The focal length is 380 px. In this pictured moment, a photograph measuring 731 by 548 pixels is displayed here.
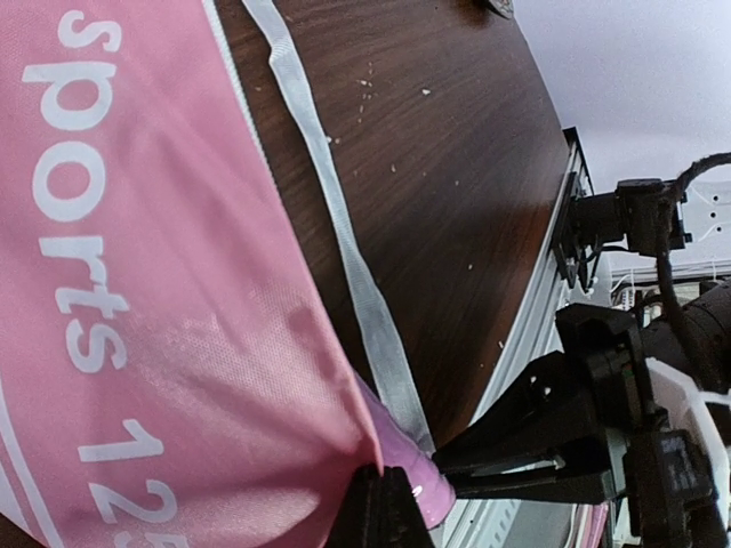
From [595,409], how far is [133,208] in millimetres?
181

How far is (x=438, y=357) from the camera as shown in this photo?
0.685ft

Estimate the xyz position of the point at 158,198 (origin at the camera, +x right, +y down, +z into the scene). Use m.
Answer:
(-0.069, -0.028, 0.106)

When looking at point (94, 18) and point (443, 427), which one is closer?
point (94, 18)

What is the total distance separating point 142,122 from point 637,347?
20.1cm

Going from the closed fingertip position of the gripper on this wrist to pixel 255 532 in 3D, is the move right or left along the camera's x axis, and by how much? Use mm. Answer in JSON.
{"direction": "left", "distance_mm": 38}

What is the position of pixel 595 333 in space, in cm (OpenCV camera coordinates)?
(9.2, 2.0, 14.2)

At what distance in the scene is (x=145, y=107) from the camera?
105 millimetres

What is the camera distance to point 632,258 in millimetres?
618

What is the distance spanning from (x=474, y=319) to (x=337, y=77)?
0.166 m

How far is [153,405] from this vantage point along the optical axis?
0.095 m

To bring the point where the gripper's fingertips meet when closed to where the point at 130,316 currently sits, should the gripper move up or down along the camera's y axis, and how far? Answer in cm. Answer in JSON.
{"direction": "up", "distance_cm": 4.4}

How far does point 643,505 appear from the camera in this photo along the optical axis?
0.073m

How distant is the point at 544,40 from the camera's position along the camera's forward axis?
1.537 ft

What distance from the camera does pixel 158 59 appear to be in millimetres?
108

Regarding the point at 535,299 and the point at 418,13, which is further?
the point at 535,299

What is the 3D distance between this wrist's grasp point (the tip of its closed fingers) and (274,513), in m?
0.036

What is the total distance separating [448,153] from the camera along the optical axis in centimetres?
23.8

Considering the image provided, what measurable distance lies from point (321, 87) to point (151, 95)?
0.081 meters

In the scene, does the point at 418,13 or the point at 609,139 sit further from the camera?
the point at 609,139

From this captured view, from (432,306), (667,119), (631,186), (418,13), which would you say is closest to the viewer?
(432,306)

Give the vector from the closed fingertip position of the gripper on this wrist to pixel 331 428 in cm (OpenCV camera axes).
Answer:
(-1.3, -1.4, 0.7)

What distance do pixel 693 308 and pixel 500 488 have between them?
132mm

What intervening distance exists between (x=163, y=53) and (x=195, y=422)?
128 mm

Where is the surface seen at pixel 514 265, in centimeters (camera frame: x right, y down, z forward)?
(11.2, -1.6, 29.7)

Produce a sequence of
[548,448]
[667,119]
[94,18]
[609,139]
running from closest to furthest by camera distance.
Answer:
[94,18], [548,448], [667,119], [609,139]

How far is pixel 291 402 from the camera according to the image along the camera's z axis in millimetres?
100
